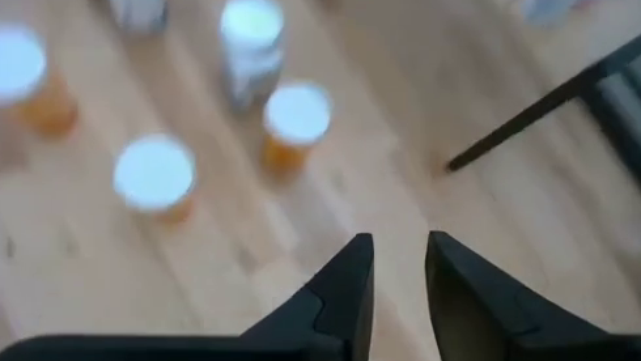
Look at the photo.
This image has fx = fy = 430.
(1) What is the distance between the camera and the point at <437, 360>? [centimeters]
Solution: 34.0 cm
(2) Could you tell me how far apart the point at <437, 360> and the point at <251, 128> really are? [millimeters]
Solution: 243 mm
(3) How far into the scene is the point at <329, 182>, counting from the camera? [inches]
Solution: 14.2 in
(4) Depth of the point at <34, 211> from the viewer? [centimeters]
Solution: 30.5 cm
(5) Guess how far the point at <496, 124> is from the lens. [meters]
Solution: 0.421 m
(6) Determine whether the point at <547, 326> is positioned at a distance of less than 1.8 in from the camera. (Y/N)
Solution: N
